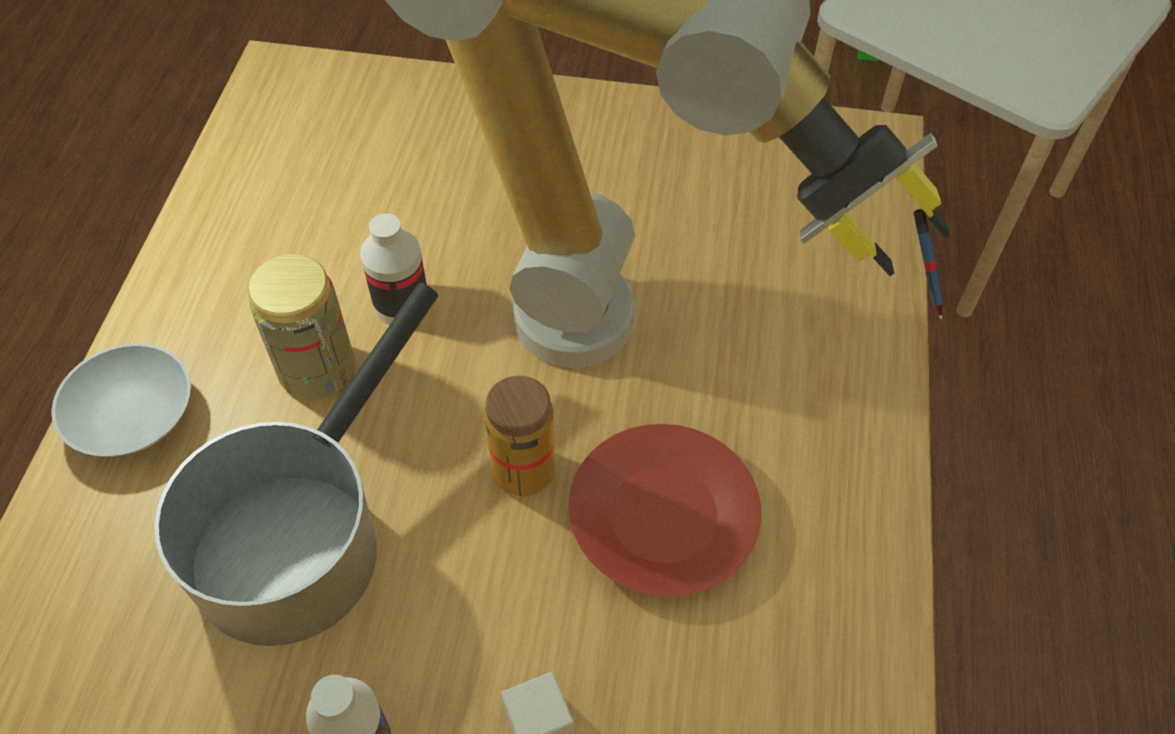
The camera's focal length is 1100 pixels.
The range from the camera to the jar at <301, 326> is 986 millimetres.
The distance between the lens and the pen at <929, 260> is 902 millimetres.
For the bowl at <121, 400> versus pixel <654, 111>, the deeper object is pixel <654, 111>.
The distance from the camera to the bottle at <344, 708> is 780 millimetres.
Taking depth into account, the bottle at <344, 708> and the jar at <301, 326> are 358 millimetres apart.
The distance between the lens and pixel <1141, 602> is 1664 millimetres.
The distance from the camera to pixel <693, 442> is 1040 millimetres.
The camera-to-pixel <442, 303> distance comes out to 1154 millimetres.
